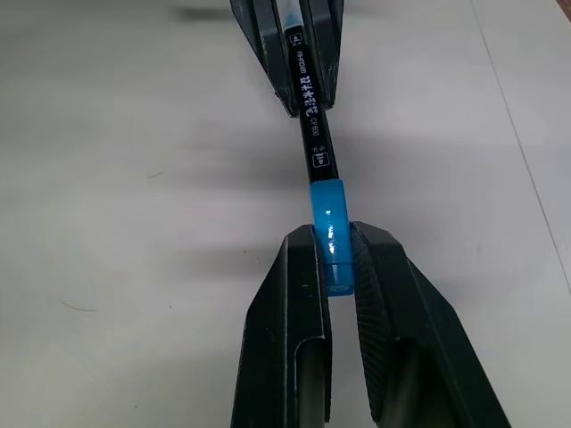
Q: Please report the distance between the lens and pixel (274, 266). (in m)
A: 0.076 m
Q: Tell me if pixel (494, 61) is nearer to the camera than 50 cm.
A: yes
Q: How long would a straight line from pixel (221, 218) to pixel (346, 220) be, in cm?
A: 9.1 cm
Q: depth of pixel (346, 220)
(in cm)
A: 9.7 cm
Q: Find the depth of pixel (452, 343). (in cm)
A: 6.1 cm
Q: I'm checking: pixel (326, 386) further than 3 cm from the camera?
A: yes
